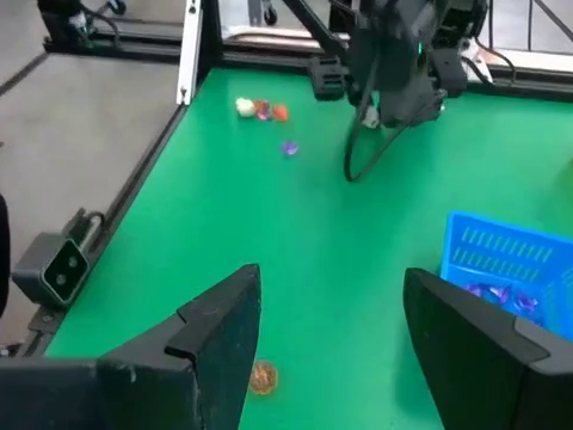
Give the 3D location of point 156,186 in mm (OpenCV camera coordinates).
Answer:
(-145, -32, 441)

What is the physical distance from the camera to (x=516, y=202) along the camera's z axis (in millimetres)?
429

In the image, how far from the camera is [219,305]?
8.0 cm

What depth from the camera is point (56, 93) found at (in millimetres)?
2212

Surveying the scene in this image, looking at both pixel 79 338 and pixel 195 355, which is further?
pixel 79 338

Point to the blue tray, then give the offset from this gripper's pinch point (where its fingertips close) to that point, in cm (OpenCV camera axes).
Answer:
(522, 272), offset (20.2, 3.4, 23.8)

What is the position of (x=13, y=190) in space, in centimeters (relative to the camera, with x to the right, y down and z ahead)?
(-114.1, -10.3, 165.1)

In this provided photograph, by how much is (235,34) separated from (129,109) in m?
1.633

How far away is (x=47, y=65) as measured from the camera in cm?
245.3

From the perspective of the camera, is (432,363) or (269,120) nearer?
(432,363)

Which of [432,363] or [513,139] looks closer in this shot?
[432,363]

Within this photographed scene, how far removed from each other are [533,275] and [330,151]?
0.852 ft

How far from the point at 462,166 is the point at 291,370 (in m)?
0.327

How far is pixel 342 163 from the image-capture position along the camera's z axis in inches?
18.59

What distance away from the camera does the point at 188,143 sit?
0.494 metres

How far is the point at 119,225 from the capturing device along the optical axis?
0.401m

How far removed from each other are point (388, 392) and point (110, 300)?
0.793 feet

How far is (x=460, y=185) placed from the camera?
446mm
